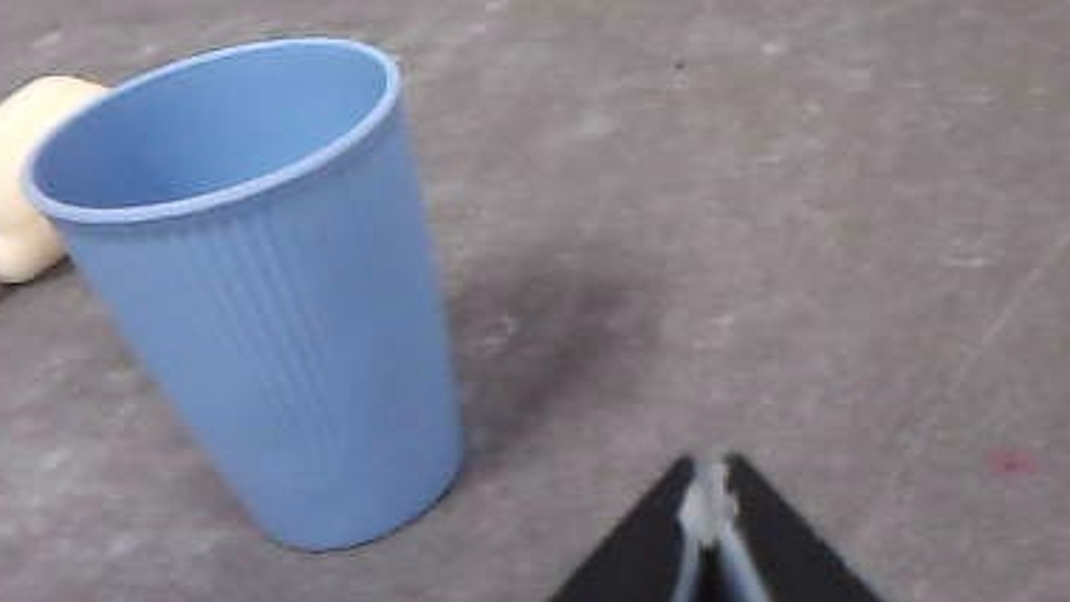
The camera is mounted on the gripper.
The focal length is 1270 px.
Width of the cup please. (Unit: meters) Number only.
0.069
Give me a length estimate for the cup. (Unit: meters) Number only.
0.123
